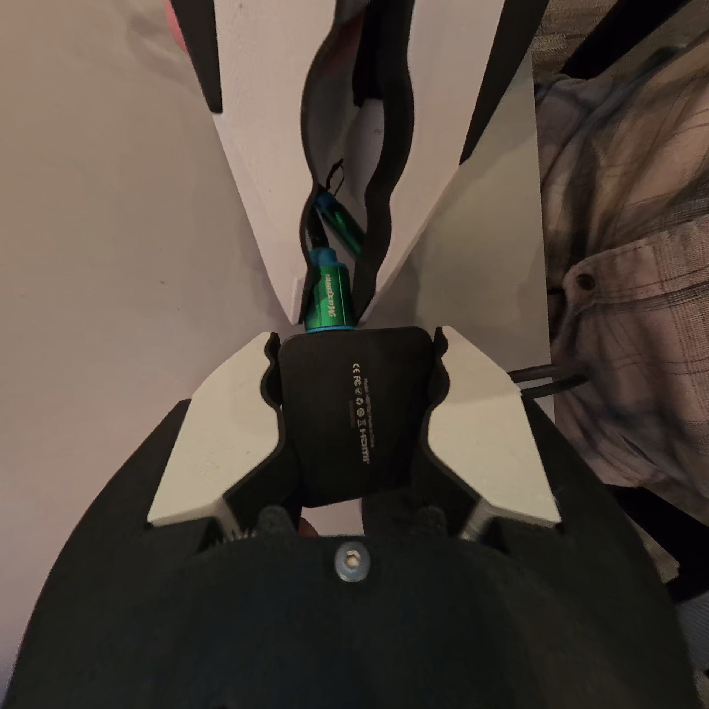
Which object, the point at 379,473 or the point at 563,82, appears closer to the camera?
the point at 379,473

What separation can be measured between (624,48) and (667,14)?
0.039 m

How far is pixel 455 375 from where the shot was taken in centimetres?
9.6

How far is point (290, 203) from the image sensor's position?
85 millimetres

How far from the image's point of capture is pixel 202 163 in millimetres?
168

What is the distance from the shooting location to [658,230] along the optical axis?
0.530ft

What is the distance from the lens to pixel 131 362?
0.591 feet

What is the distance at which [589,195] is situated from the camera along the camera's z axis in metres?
0.217

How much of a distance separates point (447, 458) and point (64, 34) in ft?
0.849

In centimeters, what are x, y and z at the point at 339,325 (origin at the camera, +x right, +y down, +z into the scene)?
(-0.6, -1.1, 11.7)

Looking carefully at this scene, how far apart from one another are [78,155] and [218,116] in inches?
5.91

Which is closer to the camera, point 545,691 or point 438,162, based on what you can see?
point 545,691

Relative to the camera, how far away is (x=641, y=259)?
0.546ft

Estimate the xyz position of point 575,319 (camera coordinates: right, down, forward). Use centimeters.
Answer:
(17.0, -2.7, 22.8)

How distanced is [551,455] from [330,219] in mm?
115

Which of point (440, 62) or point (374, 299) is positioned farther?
point (374, 299)

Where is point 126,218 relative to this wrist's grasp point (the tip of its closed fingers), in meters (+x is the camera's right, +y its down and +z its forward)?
(-0.128, -0.066, 0.024)

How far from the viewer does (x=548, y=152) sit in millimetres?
252

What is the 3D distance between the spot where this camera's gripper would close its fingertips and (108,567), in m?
0.111

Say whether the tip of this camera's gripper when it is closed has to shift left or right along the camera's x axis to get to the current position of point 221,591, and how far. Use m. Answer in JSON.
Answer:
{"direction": "left", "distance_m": 0.021}

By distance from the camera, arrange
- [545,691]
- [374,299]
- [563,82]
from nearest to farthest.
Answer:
1. [545,691]
2. [374,299]
3. [563,82]

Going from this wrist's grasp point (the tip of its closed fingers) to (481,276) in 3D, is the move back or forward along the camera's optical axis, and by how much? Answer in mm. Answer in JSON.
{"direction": "forward", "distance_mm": 68}

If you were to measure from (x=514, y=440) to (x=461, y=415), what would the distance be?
0.53 inches

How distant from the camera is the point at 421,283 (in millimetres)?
204

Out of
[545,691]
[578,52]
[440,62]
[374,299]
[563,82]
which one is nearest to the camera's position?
[545,691]

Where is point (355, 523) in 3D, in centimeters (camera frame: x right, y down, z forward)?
(0.0, 12.9, 22.8)

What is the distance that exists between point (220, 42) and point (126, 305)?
157 millimetres
